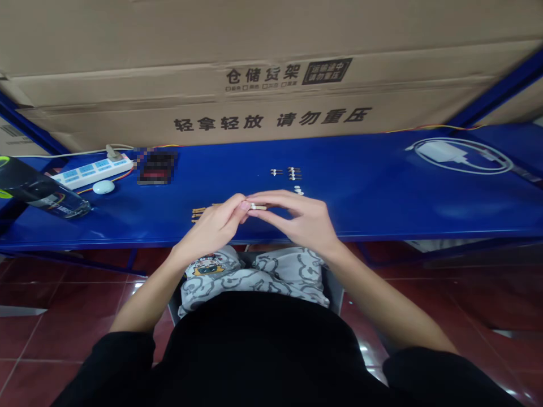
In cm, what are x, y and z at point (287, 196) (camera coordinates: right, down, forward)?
(1.9, -1.3, 25.8)

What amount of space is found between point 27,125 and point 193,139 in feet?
1.39

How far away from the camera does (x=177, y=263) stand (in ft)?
0.75

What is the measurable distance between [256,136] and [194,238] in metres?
0.43

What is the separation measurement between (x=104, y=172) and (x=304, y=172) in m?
0.50

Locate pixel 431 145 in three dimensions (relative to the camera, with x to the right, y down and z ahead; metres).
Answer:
(0.357, -0.180, 0.565)

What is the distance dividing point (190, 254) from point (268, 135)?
472mm

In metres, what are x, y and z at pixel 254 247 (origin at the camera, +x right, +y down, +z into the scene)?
(-0.088, 0.305, 0.950)

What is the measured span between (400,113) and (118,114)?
0.71 m

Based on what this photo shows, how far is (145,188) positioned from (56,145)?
1.128ft

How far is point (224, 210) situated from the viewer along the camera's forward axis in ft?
0.80

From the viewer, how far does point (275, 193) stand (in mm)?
262

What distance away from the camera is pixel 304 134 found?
0.56m

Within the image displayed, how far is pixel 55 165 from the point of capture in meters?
0.38

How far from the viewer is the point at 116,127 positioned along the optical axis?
376 millimetres

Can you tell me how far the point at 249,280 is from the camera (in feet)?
1.59

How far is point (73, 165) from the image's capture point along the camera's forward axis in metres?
0.41

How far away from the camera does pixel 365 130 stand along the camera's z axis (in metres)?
0.61
